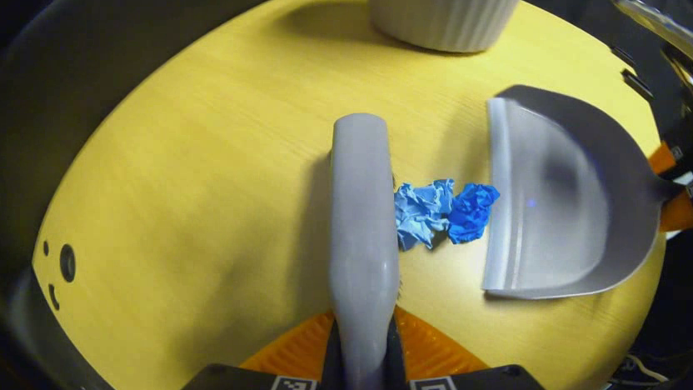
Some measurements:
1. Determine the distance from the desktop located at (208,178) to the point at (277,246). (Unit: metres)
~0.095 meters.
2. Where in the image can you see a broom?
(361,221)
